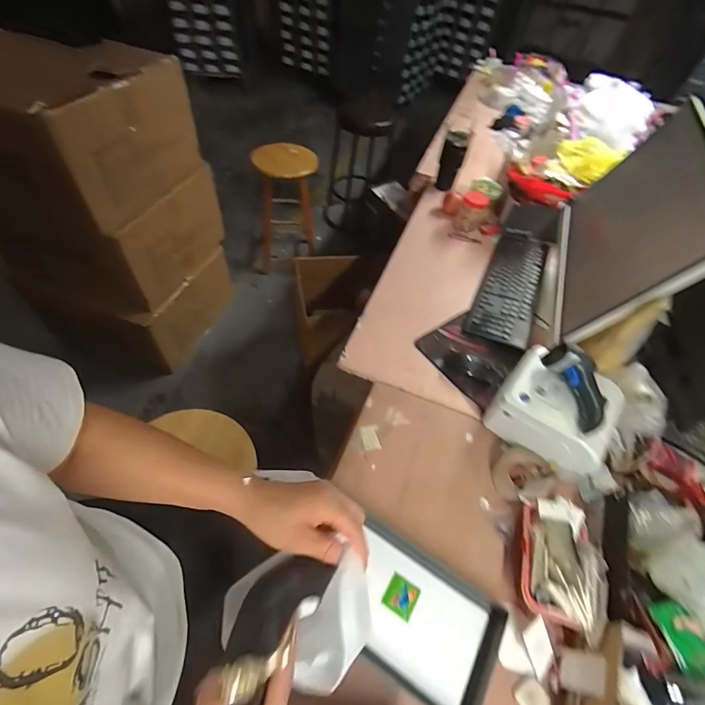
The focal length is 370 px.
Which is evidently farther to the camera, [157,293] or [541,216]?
[157,293]

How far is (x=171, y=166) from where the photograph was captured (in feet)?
4.10

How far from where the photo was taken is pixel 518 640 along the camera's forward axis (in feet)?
1.82

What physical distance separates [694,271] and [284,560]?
69.6 centimetres

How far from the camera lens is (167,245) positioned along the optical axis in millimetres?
1328

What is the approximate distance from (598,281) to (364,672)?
0.81 meters

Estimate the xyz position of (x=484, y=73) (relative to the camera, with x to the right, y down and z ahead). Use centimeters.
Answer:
(72.4, -152.9, 203.8)

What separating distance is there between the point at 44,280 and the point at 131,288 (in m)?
0.33

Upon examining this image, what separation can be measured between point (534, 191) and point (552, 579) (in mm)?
1016

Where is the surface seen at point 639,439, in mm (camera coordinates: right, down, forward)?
(587, 178, 761)

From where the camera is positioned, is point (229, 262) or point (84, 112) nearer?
point (84, 112)

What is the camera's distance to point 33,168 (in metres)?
0.87

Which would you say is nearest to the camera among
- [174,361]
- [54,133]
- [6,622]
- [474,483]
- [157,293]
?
[6,622]

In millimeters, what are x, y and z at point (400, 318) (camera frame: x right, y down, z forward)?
(119, -85, 916)

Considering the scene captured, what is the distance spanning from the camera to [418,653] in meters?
0.53

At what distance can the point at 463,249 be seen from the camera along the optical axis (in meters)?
1.12

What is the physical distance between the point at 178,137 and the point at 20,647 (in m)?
1.43

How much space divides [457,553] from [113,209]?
1.16 m

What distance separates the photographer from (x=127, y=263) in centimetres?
114.2

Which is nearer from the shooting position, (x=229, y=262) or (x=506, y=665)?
(x=506, y=665)

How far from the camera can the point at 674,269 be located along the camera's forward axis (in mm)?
589

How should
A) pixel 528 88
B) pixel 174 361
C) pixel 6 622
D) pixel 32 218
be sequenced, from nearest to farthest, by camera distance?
pixel 6 622, pixel 32 218, pixel 174 361, pixel 528 88

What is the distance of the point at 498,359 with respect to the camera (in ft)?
2.83
